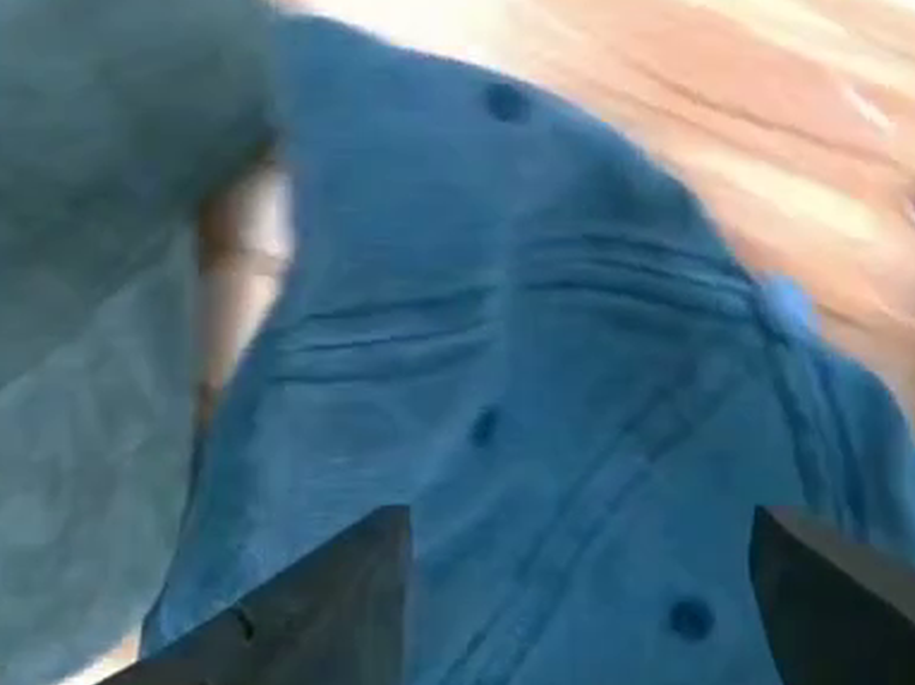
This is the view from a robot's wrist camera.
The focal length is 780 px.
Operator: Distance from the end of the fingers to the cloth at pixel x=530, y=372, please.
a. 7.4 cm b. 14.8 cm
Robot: a
